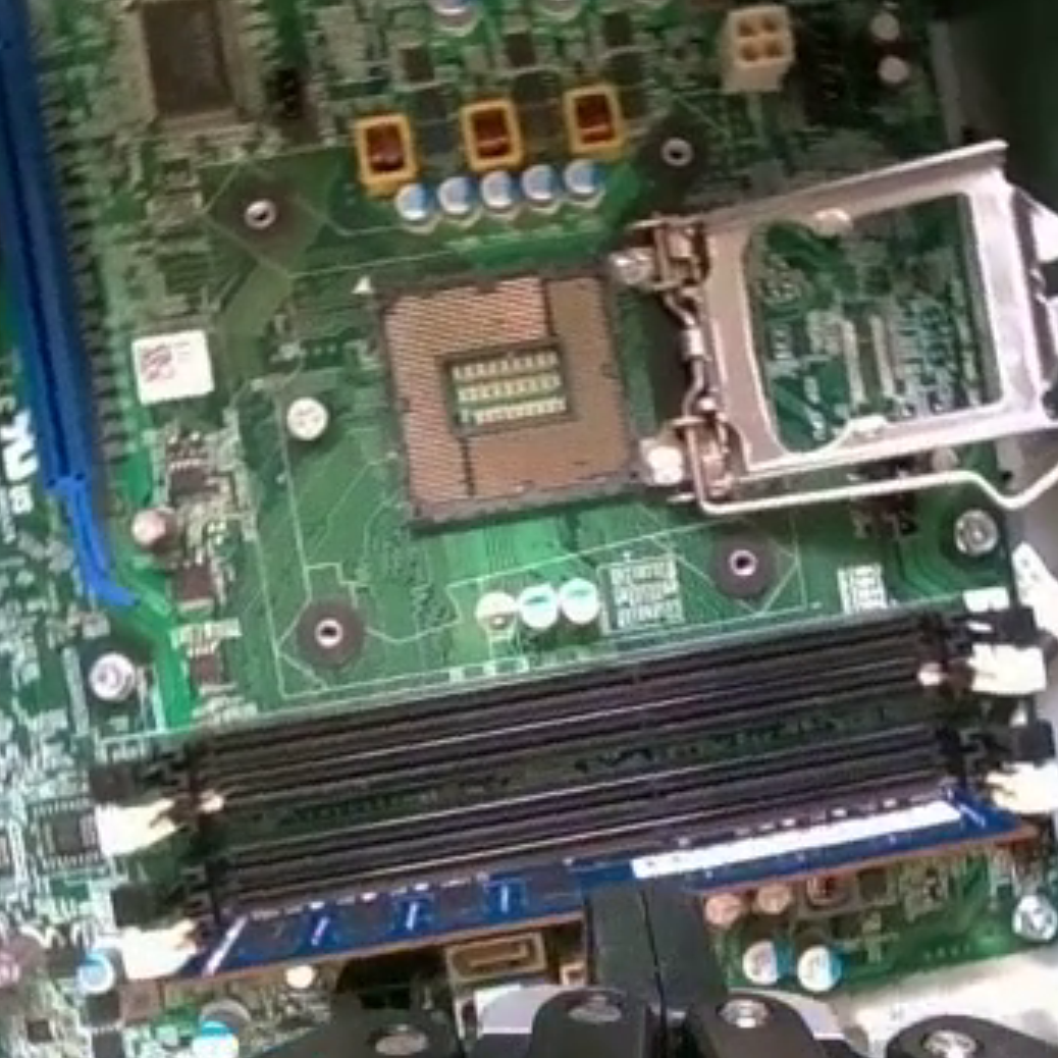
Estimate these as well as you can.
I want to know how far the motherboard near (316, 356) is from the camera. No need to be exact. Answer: 22 cm
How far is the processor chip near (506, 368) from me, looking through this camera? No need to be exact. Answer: 22 cm
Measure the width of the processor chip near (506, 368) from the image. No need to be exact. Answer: 4 cm
